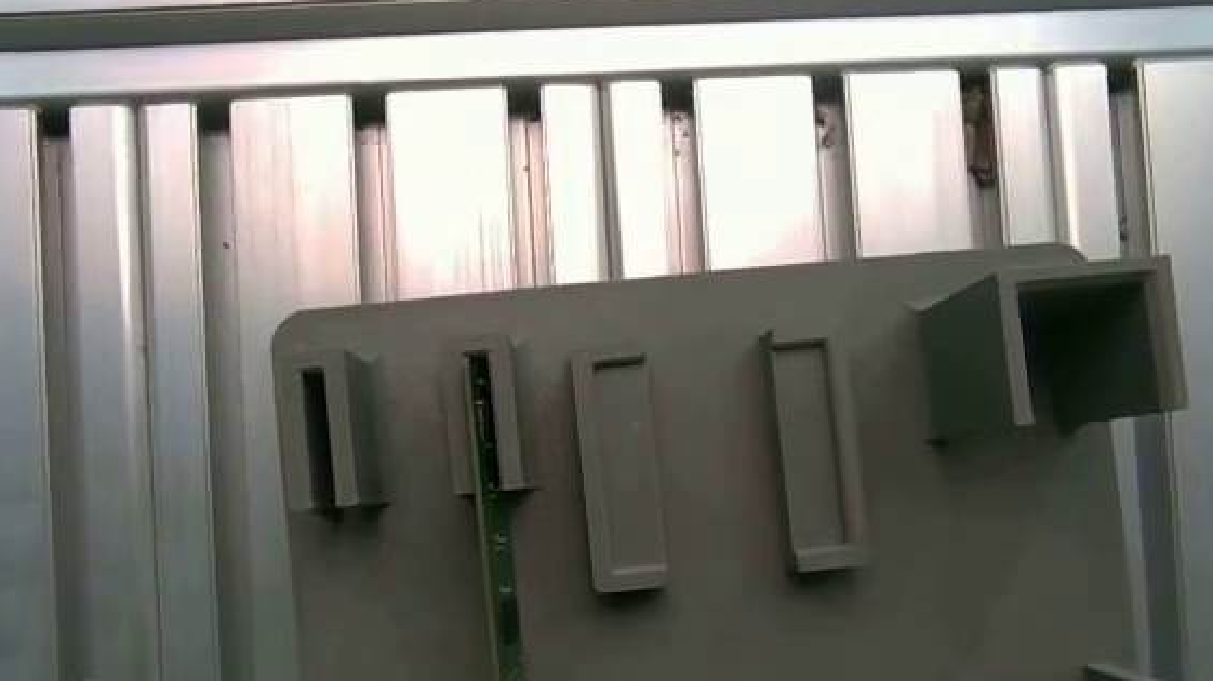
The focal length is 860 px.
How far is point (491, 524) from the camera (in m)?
0.194
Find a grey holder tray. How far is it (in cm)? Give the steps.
Pixel: (764, 576)
Endpoints: (302, 658), (1126, 574)
Apparent size = √((1126 - 302)² + (658 - 574)²) = 828 px
Physical size ≈ 20.5 cm
Distance from the camera = focal length · physical size / apparent size = 860 · 20.5 / 828 = 21.3 cm
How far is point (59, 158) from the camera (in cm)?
21.7
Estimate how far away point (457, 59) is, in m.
0.219
